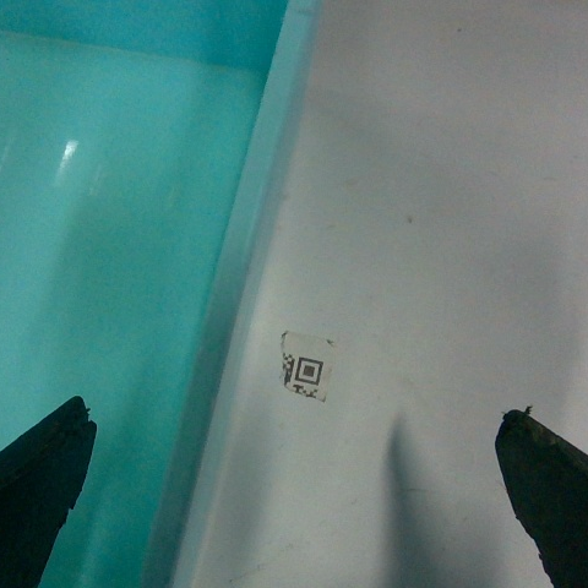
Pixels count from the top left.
<question>Forward gap along the approach axis between gripper tips and the small square code sticker at column 308, row 365? Tell me briefly.</question>
<answer>Looks like 5.4 cm.</answer>
<question>How much lateral travel brings the tool tip in line with the small square code sticker at column 308, row 365? Tell me briefly.</question>
<answer>0.9 cm to the right, more or less.</answer>
